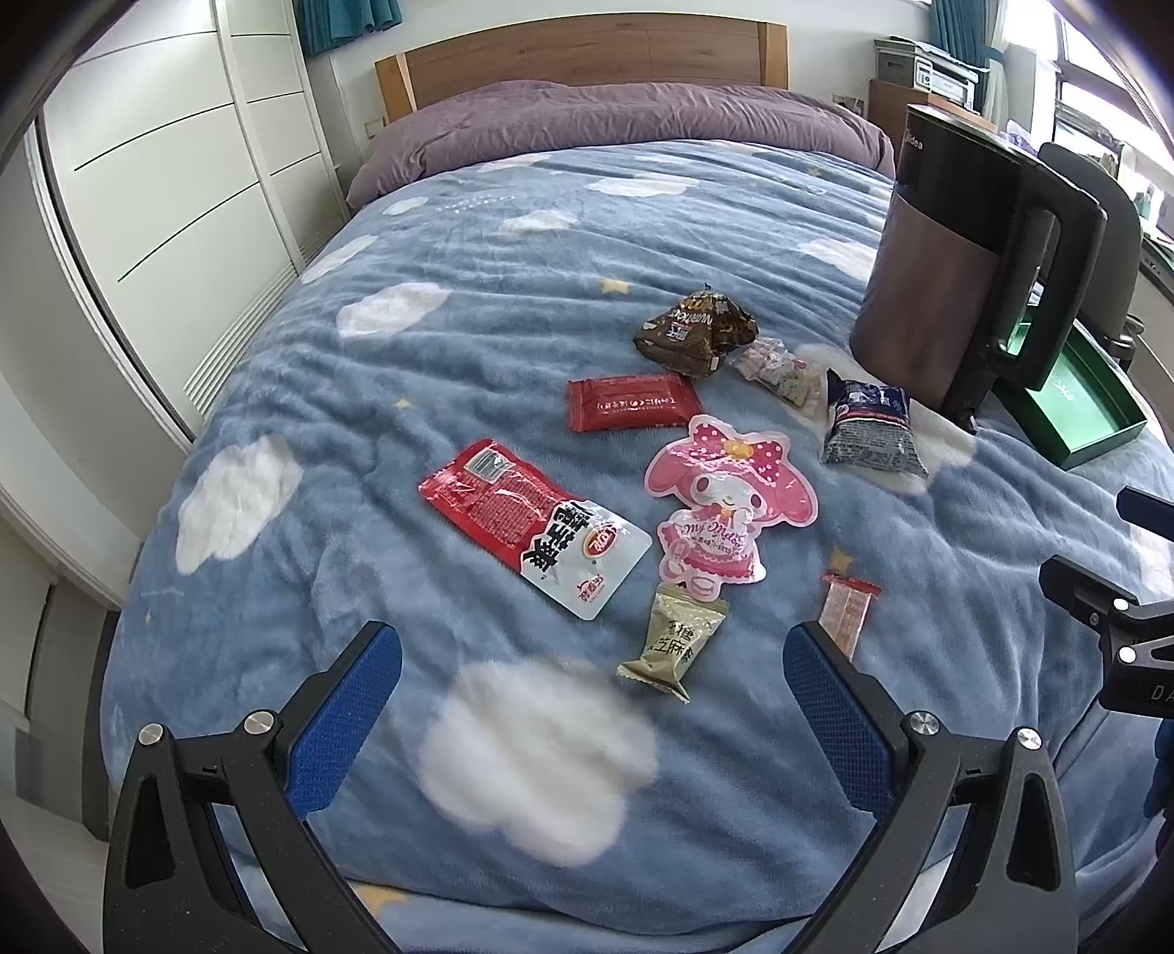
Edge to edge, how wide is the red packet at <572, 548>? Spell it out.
Fifty-seven millimetres.

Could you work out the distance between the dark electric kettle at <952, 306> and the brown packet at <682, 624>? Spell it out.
Two hundred eighty-four millimetres.

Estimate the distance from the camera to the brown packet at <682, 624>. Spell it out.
Two hundred ten millimetres.

